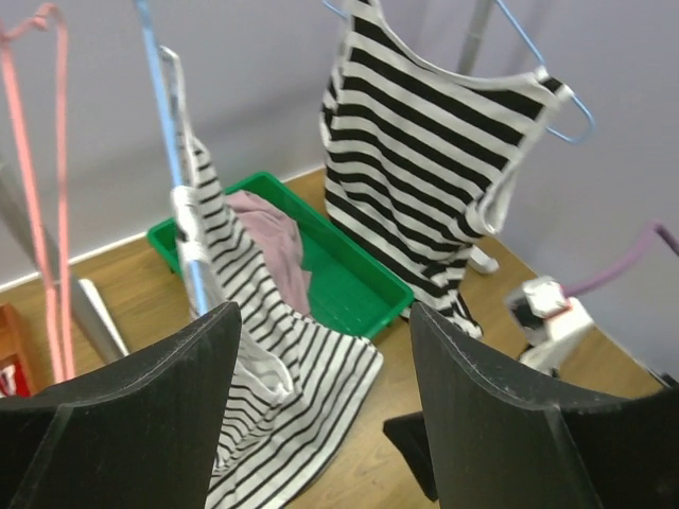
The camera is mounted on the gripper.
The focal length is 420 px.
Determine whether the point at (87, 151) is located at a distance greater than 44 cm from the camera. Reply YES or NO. YES
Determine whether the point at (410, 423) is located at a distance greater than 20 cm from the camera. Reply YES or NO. YES
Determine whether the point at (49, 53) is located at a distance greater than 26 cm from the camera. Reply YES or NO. YES
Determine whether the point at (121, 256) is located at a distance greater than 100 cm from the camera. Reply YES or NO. NO
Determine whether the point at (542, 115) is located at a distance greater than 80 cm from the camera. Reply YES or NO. NO
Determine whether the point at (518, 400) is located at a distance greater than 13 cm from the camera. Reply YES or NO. NO
